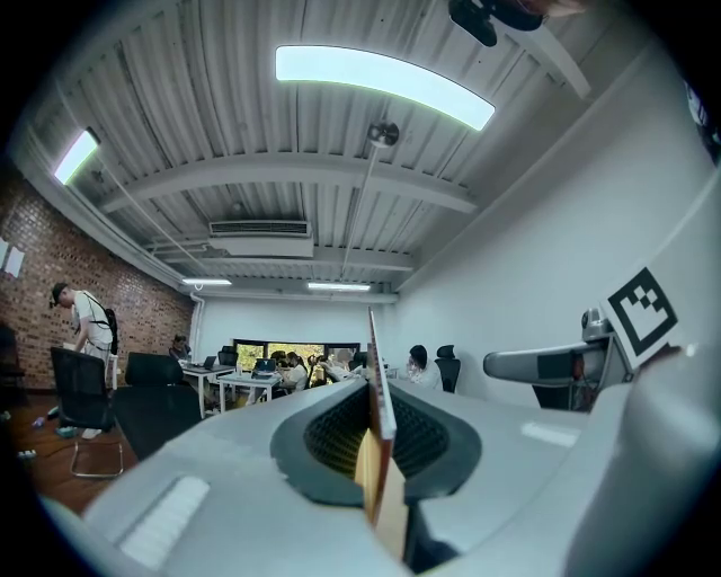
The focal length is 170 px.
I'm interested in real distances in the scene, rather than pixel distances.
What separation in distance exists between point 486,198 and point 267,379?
11.549ft

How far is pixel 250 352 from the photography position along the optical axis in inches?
143.23

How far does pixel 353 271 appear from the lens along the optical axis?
3794mm

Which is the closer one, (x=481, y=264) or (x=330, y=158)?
(x=330, y=158)

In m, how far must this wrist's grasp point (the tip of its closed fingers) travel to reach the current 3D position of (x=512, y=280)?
1.87

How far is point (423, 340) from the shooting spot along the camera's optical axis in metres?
2.90

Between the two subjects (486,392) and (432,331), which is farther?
(432,331)

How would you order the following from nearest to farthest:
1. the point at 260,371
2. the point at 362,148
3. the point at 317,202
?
the point at 362,148 < the point at 317,202 < the point at 260,371

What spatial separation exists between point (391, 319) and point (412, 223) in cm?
254.0

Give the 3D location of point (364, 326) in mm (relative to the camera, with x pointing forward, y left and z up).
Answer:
(4376, 42, -844)

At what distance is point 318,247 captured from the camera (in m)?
2.79

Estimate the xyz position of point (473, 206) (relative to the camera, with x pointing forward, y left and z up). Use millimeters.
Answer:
(1574, -1184, 962)

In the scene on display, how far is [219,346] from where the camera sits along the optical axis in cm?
330.8

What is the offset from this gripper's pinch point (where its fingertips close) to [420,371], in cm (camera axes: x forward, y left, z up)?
(162.4, -59.3, -80.0)

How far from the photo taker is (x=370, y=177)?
130.5cm

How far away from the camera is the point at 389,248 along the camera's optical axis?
2.94 meters

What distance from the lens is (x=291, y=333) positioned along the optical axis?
153.38 inches

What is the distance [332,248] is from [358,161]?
1624mm

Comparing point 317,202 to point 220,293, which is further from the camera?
point 220,293

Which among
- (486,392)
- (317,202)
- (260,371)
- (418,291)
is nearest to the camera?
(486,392)

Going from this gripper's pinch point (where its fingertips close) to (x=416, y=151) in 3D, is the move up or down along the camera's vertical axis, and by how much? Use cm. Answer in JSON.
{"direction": "up", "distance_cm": 141.2}

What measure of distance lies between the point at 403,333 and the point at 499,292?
2414mm

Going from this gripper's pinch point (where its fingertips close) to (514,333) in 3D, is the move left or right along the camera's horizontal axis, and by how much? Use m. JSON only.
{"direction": "right", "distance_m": 1.394}

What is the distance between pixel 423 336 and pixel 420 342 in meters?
0.15

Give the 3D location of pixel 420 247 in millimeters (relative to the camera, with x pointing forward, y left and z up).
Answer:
(2850, -958, 818)

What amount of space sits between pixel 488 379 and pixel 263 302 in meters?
4.59

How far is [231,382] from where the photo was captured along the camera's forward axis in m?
1.68
